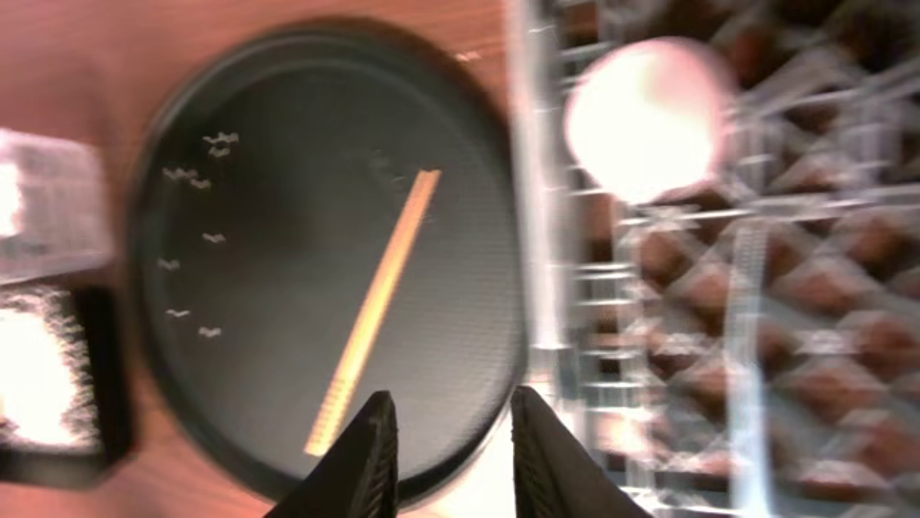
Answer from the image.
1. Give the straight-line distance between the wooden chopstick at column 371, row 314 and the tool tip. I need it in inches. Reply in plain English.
Around 10.2 inches, I'd say.
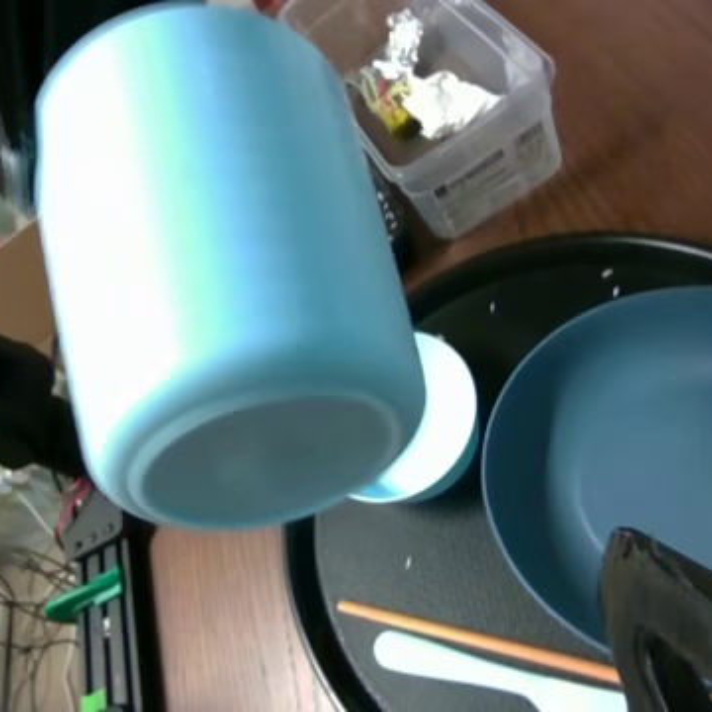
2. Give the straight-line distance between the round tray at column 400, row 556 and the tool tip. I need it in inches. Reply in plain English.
Around 13.9 inches, I'd say.
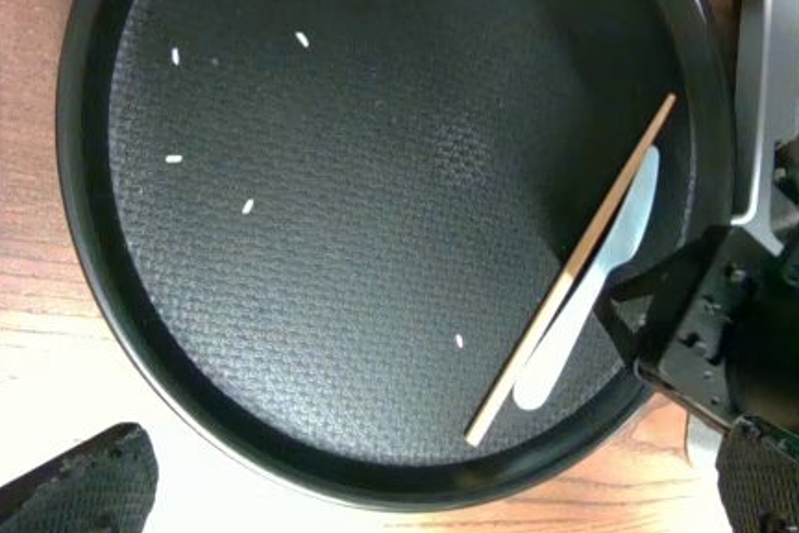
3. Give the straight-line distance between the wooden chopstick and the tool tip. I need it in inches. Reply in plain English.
Around 10.4 inches, I'd say.
